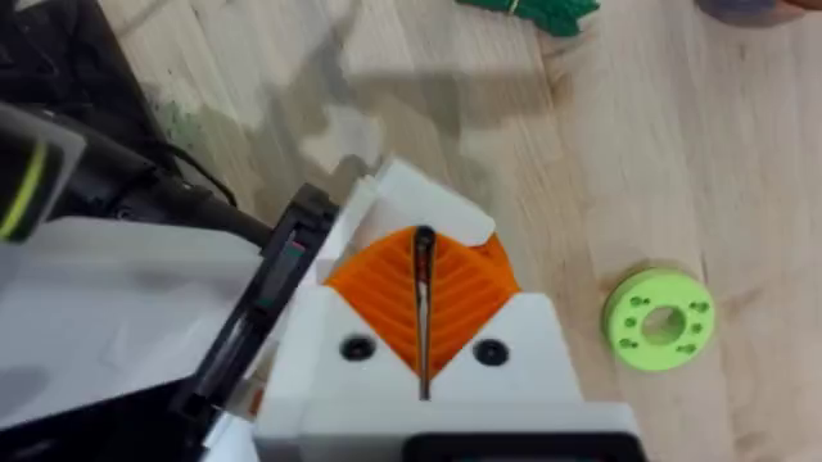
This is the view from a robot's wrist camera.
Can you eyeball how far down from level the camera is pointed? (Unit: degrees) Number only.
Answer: 73
